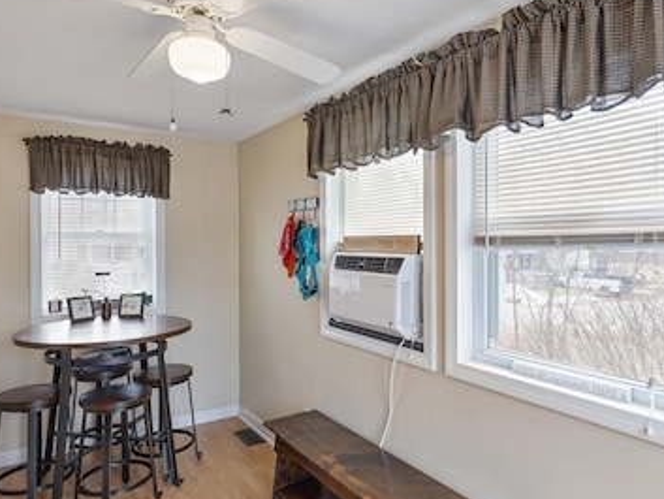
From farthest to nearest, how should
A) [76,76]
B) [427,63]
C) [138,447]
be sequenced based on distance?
[138,447] → [76,76] → [427,63]

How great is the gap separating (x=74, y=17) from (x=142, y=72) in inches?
20.1

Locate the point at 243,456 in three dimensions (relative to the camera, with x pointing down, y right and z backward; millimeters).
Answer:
(1435, -598, -3340)

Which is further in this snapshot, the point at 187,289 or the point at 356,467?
the point at 187,289

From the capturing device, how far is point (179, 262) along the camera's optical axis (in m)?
3.88

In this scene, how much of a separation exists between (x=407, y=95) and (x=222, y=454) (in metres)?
2.69

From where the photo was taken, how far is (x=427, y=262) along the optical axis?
6.93 feet

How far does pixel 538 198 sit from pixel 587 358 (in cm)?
59

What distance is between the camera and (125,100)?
2.98 m

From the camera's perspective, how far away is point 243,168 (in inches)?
159

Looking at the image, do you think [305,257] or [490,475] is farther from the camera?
[305,257]

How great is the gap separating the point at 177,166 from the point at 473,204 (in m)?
2.66

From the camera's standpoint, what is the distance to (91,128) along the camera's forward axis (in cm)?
356

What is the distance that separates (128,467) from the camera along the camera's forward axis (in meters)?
3.17

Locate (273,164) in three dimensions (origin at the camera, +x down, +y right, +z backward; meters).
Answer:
(-0.62, -0.41, -3.54)

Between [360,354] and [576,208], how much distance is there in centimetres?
142

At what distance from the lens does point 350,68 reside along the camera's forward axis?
244 cm

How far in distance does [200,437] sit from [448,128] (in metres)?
3.01

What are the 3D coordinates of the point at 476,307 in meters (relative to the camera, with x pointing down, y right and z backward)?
(0.25, 0.62, -1.97)

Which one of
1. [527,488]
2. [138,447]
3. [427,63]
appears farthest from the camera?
[138,447]

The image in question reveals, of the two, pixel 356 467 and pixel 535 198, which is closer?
pixel 535 198

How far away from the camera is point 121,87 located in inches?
108

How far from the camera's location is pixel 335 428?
2.65 m
